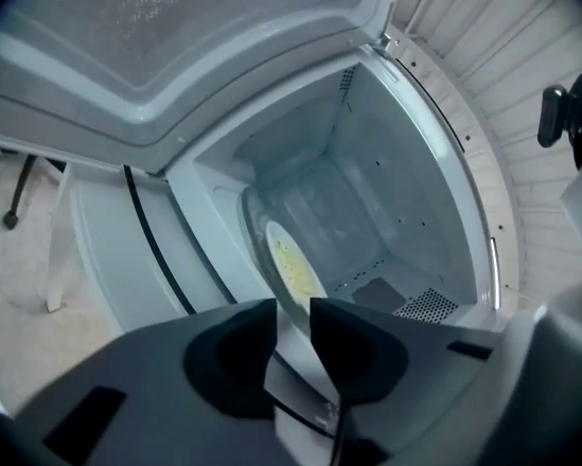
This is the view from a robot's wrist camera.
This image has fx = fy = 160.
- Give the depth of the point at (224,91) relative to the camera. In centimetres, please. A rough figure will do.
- 8cm
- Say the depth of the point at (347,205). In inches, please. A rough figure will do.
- 13in
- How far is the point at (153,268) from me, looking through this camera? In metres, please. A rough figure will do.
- 0.10m
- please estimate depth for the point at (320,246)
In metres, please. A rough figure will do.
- 0.35m
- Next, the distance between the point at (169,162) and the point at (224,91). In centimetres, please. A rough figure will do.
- 8cm
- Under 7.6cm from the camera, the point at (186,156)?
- Nope
